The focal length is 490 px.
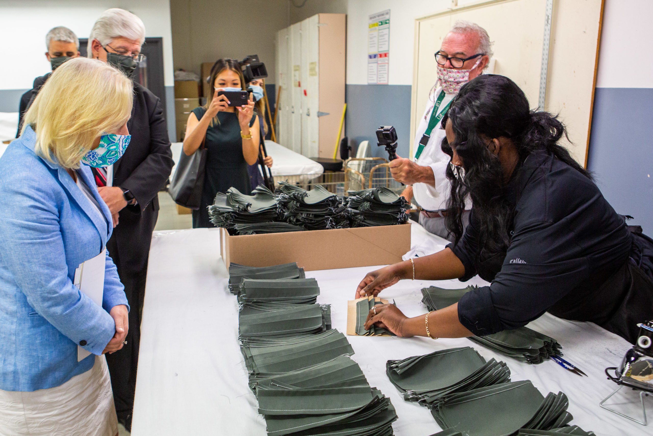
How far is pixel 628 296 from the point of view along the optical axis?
1273 mm

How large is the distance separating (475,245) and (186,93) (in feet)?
25.5

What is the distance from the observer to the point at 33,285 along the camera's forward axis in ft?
3.59

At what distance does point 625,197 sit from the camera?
8.50ft

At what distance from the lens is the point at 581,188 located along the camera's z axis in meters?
1.20

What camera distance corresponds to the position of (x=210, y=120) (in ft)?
8.63

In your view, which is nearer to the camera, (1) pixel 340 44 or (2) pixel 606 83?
(2) pixel 606 83

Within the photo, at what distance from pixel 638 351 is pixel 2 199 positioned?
1.45 metres

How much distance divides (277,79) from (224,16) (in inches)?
58.5

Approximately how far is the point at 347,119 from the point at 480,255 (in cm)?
532

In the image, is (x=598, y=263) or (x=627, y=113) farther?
(x=627, y=113)

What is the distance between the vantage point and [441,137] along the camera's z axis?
224cm

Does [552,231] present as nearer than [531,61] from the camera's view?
Yes

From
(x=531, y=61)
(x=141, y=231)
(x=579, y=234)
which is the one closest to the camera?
(x=579, y=234)

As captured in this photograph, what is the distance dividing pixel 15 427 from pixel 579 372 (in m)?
1.39

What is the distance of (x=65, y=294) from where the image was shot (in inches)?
44.6

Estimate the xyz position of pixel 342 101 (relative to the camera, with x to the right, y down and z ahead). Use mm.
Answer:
(221, -1610, 6738)

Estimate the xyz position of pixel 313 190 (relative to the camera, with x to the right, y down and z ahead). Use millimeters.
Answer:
(-56, -114, 2025)

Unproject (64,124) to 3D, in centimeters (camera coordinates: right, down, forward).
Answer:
(-61, -21, 112)

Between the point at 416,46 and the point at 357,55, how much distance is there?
1768 millimetres

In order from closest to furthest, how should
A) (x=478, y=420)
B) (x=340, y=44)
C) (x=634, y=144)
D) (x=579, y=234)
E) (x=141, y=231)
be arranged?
(x=478, y=420)
(x=579, y=234)
(x=141, y=231)
(x=634, y=144)
(x=340, y=44)

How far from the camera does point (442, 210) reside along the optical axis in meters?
2.11

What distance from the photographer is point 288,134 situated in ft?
27.9
